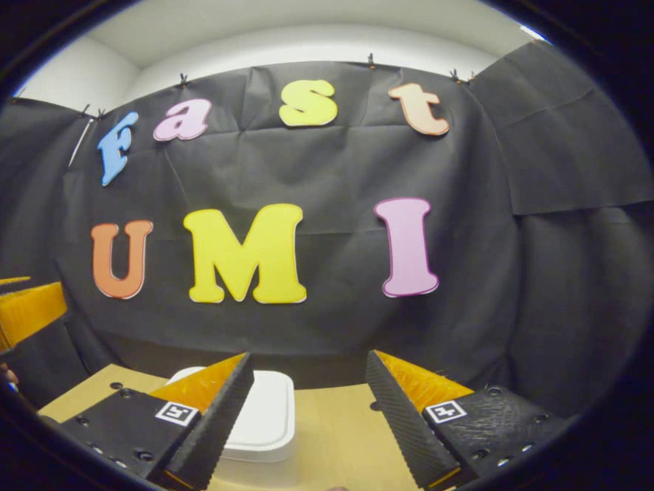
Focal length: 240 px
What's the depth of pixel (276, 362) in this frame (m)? 0.587 meters
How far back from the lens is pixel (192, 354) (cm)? 55.9 centimeters
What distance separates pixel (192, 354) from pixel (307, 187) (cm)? 66.7 centimeters
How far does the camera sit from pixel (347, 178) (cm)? 65.7 centimeters
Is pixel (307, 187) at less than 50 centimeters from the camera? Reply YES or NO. NO
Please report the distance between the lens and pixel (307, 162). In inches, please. 25.9 inches
